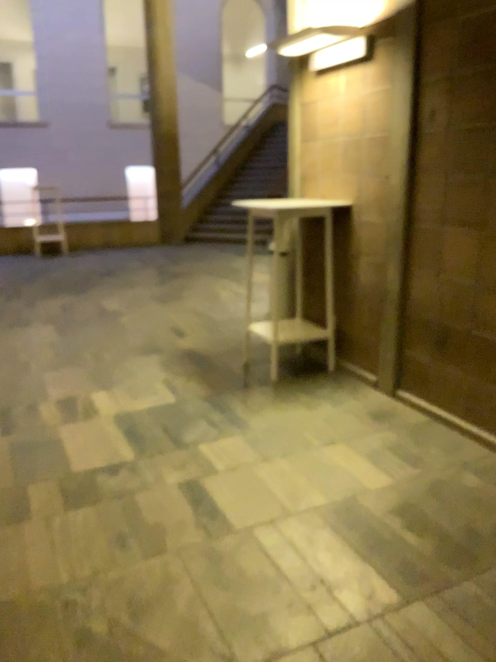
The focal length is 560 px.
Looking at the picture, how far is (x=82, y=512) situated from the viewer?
2344 millimetres

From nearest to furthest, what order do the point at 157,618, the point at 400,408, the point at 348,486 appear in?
the point at 157,618 < the point at 348,486 < the point at 400,408

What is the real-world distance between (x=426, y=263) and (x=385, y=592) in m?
1.87

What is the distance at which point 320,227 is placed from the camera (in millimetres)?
4105

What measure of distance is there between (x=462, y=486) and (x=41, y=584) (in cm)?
177

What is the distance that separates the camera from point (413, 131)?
3121mm

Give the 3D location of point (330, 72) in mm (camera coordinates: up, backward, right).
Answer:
(1701, -3805, 567)

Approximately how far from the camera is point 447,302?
3.04m

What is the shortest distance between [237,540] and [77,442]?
118 centimetres

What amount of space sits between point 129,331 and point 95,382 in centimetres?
118

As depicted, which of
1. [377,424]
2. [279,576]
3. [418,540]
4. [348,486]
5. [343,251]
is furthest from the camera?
[343,251]

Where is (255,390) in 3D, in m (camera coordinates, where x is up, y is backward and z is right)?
(-0.43, -3.63, 0.06)

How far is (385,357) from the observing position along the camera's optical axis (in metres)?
3.57

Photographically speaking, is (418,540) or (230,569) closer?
(230,569)

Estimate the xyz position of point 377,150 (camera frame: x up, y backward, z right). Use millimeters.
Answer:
(1062, -3436, 797)

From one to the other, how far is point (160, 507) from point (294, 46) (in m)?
2.80

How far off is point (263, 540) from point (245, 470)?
532 mm

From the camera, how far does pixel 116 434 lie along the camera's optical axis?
3.03m

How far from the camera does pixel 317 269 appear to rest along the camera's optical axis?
13.7 ft

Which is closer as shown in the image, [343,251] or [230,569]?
[230,569]

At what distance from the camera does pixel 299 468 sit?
2.69 meters

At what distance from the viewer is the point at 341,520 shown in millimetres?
2279

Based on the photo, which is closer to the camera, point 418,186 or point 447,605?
point 447,605
